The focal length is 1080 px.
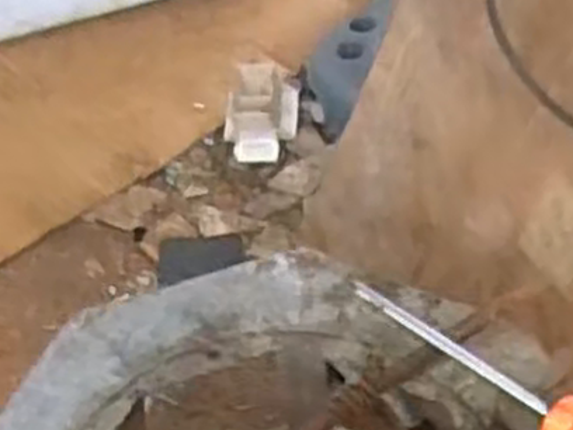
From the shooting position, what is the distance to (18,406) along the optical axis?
0.672 metres

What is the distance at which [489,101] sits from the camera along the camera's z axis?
3.269 ft

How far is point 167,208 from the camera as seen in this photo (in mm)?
1277

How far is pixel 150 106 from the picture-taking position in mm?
1381

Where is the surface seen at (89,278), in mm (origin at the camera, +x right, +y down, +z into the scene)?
(-223, 72, 1204)

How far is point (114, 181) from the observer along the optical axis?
1291 millimetres

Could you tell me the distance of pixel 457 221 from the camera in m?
1.024

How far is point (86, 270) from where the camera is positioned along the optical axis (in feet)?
3.972

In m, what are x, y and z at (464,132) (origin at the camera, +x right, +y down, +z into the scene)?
(0.164, -0.075, 1.021)

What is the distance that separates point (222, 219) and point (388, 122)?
26.5 centimetres

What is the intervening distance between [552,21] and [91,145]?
23.94 inches

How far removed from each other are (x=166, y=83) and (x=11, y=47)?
8.44 inches

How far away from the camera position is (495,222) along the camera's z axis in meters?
0.989

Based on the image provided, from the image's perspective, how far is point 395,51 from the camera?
1.094 meters

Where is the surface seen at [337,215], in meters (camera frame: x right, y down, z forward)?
(0.055, 0.002, 1.182)
